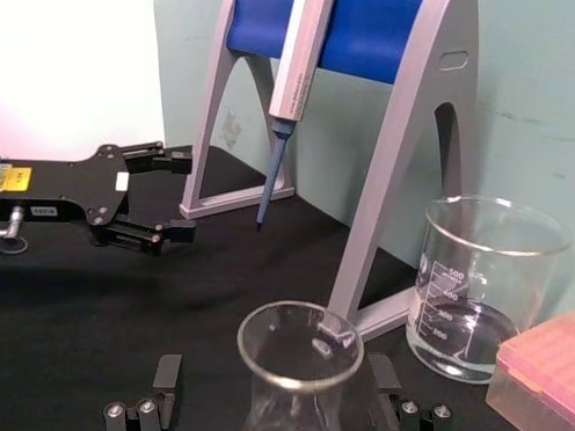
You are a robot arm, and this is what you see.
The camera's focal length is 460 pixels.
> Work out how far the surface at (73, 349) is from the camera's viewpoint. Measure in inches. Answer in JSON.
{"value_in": 13.9}
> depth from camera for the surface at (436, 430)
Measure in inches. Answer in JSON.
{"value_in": 5.2}
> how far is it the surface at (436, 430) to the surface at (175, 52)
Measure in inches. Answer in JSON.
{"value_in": 37.2}
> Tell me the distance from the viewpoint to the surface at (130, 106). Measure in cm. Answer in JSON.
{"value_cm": 104.8}
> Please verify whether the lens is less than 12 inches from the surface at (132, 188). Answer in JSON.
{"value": false}
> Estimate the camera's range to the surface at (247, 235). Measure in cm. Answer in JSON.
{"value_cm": 54.4}
